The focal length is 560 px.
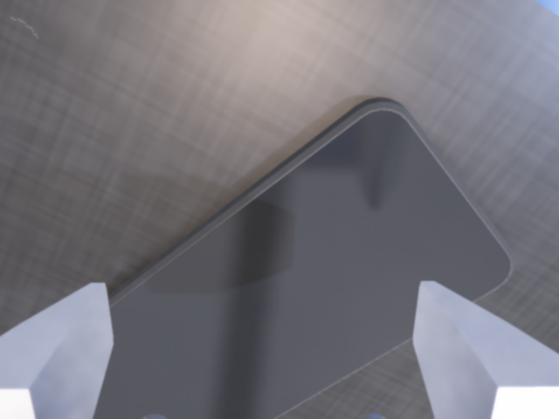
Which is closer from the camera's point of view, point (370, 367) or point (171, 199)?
point (171, 199)

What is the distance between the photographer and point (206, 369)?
19.8cm

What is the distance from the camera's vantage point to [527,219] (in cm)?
18.1

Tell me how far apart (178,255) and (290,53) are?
0.235 ft

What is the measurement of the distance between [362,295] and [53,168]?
0.107 meters

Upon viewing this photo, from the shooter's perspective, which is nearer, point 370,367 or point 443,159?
point 443,159

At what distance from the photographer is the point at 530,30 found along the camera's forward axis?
0.510 ft

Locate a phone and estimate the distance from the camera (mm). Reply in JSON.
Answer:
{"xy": [300, 277], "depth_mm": 181}

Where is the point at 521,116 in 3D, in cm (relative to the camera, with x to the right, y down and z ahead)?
(7.1, -2.7, 16.6)

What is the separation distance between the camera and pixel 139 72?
0.526 feet

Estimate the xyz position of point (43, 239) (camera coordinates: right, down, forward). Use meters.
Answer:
(-0.080, 0.010, 0.185)

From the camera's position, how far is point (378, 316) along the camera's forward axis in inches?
7.39

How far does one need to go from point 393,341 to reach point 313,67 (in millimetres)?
97

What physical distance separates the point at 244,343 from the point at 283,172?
6.5 cm

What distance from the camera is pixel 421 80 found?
0.161 metres

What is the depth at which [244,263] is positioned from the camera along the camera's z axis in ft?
0.587

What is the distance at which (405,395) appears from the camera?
0.214 meters
